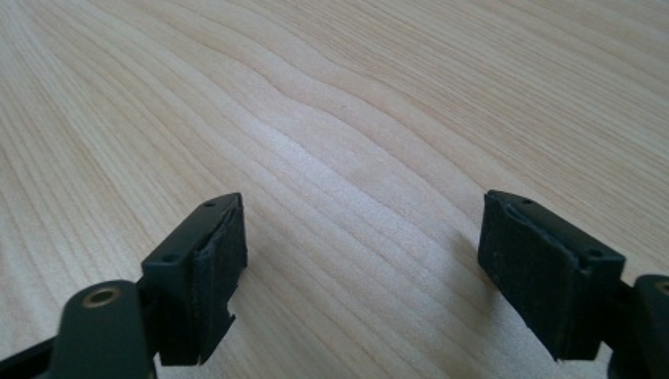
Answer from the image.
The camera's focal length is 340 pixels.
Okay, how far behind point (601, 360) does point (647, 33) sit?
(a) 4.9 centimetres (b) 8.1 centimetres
b

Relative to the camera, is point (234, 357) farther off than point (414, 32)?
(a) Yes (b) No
b

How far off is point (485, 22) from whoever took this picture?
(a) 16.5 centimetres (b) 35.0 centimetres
a

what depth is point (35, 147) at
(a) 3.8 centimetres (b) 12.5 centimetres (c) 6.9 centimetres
b

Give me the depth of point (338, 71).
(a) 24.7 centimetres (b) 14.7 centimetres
b

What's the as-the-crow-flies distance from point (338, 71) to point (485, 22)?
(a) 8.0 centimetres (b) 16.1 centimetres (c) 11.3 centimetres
a

